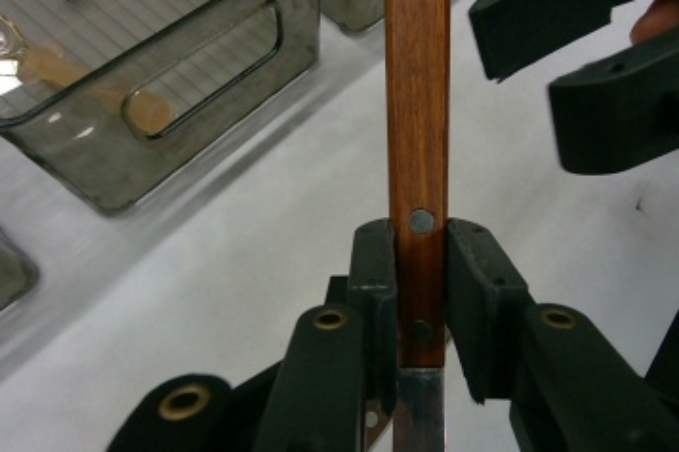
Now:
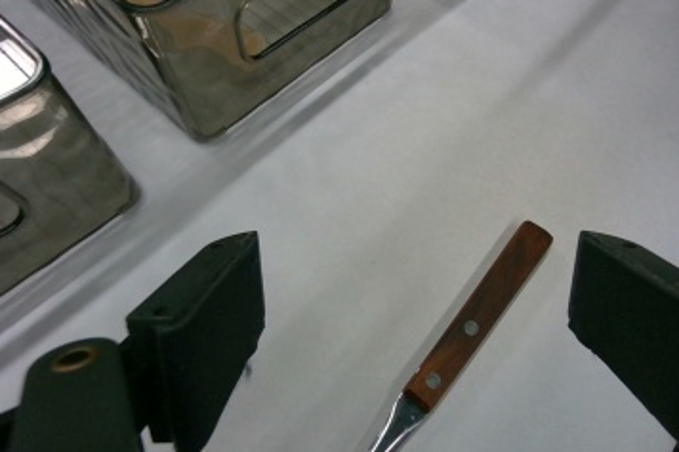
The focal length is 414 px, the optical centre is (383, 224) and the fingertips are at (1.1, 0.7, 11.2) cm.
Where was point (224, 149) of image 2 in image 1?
[132, 223]
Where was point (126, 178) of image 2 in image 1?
[17, 267]
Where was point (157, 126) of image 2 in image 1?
[60, 199]
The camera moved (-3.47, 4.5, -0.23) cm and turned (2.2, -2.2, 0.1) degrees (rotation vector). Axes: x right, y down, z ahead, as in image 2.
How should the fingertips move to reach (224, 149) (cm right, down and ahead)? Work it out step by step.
Same point in image 1: (132, 223)
Lens distortion: small
Corrected for the turn = (132, 223) rotated by (-2.2, 2.2, -0.1) degrees = (153, 239)
Parallax in y = 239 - 149 = 90 px
Pixels from centre = 239 - 224 = 15 px
Depth = (focal length * move down - pixels from centre * move ahead) / parallax = (414 * 4.5 - 15 * (-0.23)) / 90 = (1863 - (-3.45)) / 90 = 1866.45 / 90 = 20.7 cm
Right of the camera = (x - centre x) * depth / focal length = (224 - 383) * 20.7 / 414 = -7.9 cm
Down from the camera = (y - centre y) * depth / focal length = (149 - 224) * 20.7 / 414 = -3.8 cm
From the fingertips = (right, down, depth) - fingertips = (-7.9, -3.8, 20.7) - (1.1, 0.7, 11.2) = (-9.0, -4.5, 9.5) cm
Is that point where the fingertips would close? no
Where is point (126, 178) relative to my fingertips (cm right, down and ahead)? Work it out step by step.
Same point in image 1: (17, 267)
Lens distortion: small
Corrected for the turn = (17, 267) rotated by (-2.2, 2.2, -0.1) degrees = (43, 282)
Parallax in y = 282 - 178 = 104 px
Pixels from centre = 282 - 224 = 58 px
Depth = (focal length * move down - pixels from centre * move ahead) / parallax = (414 * 4.5 - 58 * (-0.23)) / 104 = (1863 - (-13.34)) / 104 = 1876.34 / 104 = 18.0 cm
Right of the camera = (x - centre x) * depth / focal length = (126 - 383) * 18.0 / 414 = -11.2 cm
Down from the camera = (y - centre y) * depth / focal length = (178 - 224) * 18.0 / 414 = -2.0 cm
From the fingertips = (right, down, depth) - fingertips = (-11.2, -2.0, 18.0) - (1.1, 0.7, 11.2) = (-12.3, -2.7, 6.8) cm
Is that point where the fingertips would close? no
